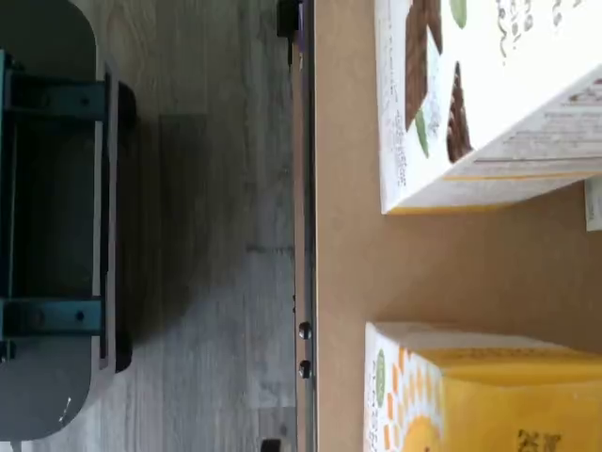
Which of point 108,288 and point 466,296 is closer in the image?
point 466,296

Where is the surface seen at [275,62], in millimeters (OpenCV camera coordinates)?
(-60, -308, 1010)

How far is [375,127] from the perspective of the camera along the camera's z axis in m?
0.262

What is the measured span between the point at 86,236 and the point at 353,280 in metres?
0.477

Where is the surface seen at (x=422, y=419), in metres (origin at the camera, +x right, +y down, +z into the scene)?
(0.027, 0.044, 0.138)

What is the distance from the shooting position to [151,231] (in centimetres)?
97.3

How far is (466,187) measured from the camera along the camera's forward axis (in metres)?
0.183

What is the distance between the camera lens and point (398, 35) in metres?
0.197

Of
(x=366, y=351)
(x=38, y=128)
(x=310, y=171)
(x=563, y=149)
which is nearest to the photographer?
(x=563, y=149)

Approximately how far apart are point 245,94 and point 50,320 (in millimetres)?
545

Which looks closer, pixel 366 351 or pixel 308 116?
pixel 366 351

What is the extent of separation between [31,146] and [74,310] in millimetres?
194

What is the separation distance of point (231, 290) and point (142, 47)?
454mm

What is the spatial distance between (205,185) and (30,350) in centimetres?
43.4

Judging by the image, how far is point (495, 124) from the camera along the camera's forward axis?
0.114 meters

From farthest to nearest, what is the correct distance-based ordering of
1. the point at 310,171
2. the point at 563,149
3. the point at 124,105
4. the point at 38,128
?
the point at 124,105, the point at 38,128, the point at 310,171, the point at 563,149

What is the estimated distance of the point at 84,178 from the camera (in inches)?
25.63

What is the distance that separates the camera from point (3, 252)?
0.585 meters

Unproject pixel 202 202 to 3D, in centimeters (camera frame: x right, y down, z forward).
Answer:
(-18.4, -5.8, 98.1)

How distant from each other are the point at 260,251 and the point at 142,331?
0.238 m

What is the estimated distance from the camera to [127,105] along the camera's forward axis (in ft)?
2.787

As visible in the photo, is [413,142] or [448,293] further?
[448,293]

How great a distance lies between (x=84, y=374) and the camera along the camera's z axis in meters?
0.631
